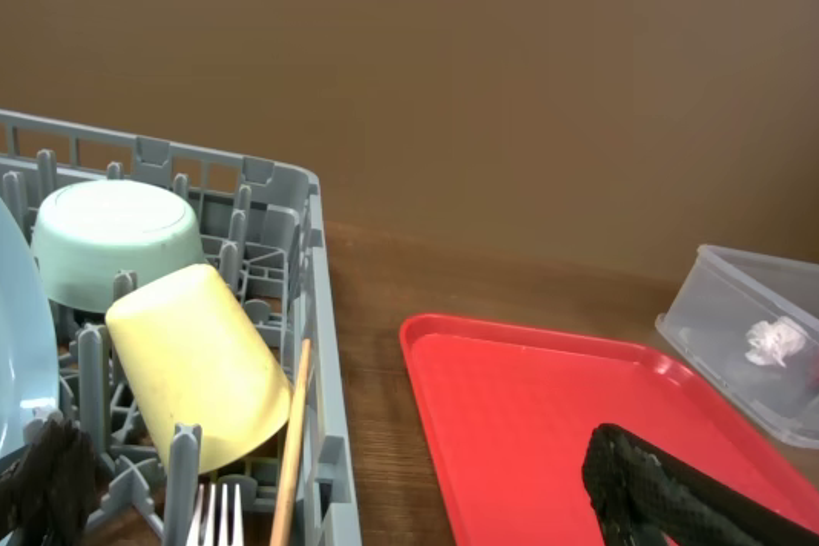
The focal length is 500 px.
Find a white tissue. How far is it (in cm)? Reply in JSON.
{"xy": [776, 339], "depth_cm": 43.9}
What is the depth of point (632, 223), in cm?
65.5
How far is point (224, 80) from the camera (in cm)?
53.4
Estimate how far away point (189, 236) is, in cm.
33.0
